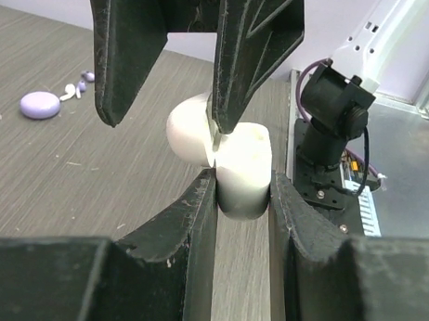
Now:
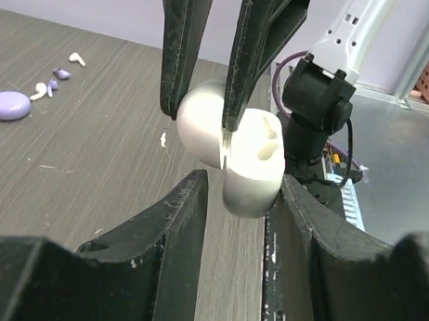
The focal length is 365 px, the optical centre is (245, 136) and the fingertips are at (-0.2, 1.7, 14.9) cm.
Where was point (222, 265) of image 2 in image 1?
[238, 265]
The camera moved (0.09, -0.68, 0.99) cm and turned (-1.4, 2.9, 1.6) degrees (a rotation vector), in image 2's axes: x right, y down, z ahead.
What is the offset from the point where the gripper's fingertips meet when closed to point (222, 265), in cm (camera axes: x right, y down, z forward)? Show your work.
In image 1: (238, 265)
Lens distortion: small
Corrected for the turn = (238, 265) rotated by (1.4, -2.9, -1.6) degrees = (223, 256)
Disparity in y = 256 - 265 = -9 px, too small to triangulate
Estimated depth ≈ 37.7 cm
Right of the camera = (x - centre x) * depth / focal length = (222 - 245) * 37.7 / 365 = -2.4 cm
Down from the camera = (y - centre y) * depth / focal length = (265 - 136) * 37.7 / 365 = 13.3 cm
Offset = (right, down, depth) - fingertips = (-2.4, 13.3, 37.7) - (-0.2, 1.7, 14.9) = (-2.2, 11.6, 22.8) cm
Is that point where the fingertips would close? no
